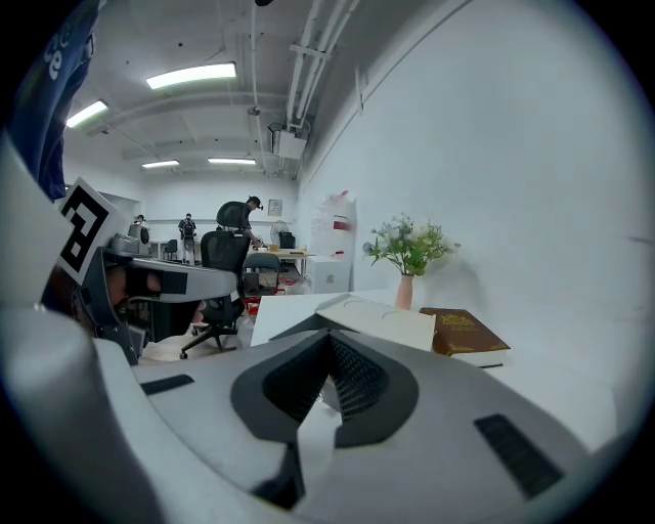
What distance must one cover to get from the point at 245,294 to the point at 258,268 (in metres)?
0.449

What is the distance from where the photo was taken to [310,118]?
235.1 cm

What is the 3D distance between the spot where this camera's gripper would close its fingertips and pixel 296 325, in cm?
21.7

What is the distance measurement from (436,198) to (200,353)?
1985 millimetres

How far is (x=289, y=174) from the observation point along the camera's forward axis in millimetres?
4756

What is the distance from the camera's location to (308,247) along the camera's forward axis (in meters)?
3.075

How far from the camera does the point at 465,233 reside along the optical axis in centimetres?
41.1

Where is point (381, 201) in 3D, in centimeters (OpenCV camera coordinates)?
(29.1, -33.5, 84.4)

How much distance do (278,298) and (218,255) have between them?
67.8cm

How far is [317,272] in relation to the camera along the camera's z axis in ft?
3.574

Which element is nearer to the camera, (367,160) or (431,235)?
(431,235)

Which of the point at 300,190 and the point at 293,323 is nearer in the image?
the point at 293,323

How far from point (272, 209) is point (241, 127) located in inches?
103.16

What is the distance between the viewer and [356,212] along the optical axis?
43.91 inches

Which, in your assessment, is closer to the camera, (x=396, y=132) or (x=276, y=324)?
(x=276, y=324)

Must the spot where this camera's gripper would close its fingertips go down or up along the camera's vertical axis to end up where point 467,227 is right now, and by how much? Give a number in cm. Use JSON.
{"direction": "up", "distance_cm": 15.4}

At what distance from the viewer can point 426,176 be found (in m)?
0.540

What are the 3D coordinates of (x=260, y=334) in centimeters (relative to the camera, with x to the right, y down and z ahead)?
(-17.4, 18.6, 34.0)

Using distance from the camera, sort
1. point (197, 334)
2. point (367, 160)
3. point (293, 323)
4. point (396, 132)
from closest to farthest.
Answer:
point (293, 323) < point (396, 132) < point (367, 160) < point (197, 334)

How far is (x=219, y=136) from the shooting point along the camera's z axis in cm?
279.0

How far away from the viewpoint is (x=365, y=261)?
1.003 meters

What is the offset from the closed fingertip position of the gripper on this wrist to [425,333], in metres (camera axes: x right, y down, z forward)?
(0.187, 0.089, 0.146)

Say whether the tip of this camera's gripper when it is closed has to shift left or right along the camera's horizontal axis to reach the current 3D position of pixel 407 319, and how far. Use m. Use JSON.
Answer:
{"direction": "right", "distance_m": 0.177}

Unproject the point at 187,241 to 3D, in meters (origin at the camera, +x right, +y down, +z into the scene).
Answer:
(-4.465, -0.555, 3.790)

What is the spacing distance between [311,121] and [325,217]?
2.759 meters

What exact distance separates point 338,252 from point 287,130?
2.625 metres

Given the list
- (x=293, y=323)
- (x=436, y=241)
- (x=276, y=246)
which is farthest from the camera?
(x=276, y=246)
